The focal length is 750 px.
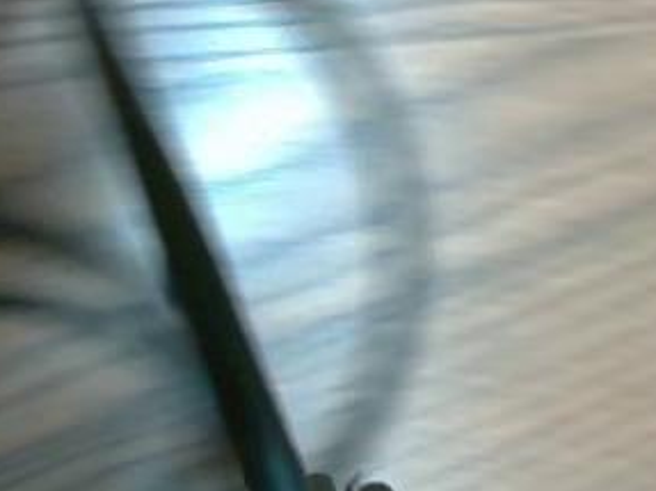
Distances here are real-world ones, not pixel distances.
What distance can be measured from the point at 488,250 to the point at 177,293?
6.7cm

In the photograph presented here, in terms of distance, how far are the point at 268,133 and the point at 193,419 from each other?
57 millimetres

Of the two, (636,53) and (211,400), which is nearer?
(211,400)

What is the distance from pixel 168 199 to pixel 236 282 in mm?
20

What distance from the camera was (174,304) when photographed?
0.142 meters

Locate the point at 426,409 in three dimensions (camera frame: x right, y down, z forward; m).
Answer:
(0.021, 0.036, 0.161)

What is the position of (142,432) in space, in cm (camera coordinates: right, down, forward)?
(-3.5, 3.6, 14.3)

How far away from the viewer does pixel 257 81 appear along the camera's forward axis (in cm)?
14.2

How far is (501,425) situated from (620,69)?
8.5 cm

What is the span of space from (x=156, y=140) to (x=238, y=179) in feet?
0.055

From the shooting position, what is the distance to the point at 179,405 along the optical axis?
0.474 feet

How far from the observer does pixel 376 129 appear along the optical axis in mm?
150

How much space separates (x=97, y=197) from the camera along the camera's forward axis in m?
0.136

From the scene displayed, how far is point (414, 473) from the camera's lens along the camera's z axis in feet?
0.529

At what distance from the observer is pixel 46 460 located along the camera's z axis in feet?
0.454

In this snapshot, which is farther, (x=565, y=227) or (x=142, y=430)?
(x=565, y=227)

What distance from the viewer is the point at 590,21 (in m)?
0.163

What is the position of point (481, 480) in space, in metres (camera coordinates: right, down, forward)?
(0.035, 0.053, 0.167)

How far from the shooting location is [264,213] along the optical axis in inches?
5.72

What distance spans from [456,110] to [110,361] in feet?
0.279
